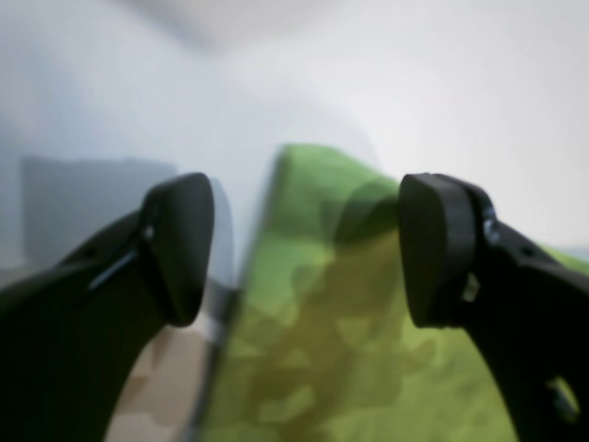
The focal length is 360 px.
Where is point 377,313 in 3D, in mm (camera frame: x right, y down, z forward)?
(30, 33, 127)

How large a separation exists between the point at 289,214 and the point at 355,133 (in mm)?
35

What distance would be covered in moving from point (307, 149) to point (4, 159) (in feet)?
0.309

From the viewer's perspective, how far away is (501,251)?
2.82 inches

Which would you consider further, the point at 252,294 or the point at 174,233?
the point at 252,294

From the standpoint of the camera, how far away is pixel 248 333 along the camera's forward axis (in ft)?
0.417

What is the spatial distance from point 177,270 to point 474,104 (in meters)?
0.108

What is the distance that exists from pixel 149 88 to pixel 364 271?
91 millimetres

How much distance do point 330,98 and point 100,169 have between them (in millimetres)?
77

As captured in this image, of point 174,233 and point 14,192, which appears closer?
point 174,233

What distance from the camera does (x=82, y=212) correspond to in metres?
0.119

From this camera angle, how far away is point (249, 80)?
0.115 meters

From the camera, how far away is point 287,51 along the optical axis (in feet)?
0.372

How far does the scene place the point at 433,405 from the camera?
13.5 cm

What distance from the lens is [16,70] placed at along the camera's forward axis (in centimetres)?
11.1

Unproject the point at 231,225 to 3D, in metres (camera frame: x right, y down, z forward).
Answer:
(-0.021, 0.002, 0.122)

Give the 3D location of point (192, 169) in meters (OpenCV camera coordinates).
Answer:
(-0.033, -0.017, 0.118)

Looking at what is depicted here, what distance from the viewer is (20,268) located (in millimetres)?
121

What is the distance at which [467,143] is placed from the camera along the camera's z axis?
121mm

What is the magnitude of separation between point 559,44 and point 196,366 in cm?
16.8
